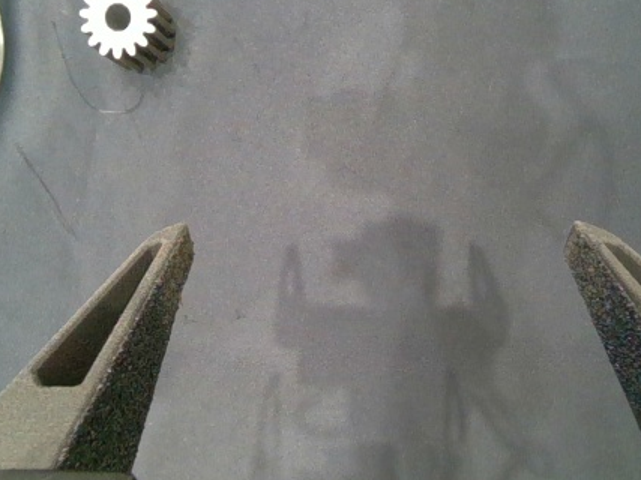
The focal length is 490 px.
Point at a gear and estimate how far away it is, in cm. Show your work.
Location: (128, 26)
Opposite edges: (83, 30), (174, 30)
Apparent span = 174 - 83 = 91 px
Physical span ≈ 4.7 cm
Distance from the camera = focal length × physical span / apparent span = 490 × 4.7 / 91 = 25.3 cm
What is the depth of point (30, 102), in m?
0.289
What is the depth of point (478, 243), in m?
0.271
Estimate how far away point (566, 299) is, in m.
0.269
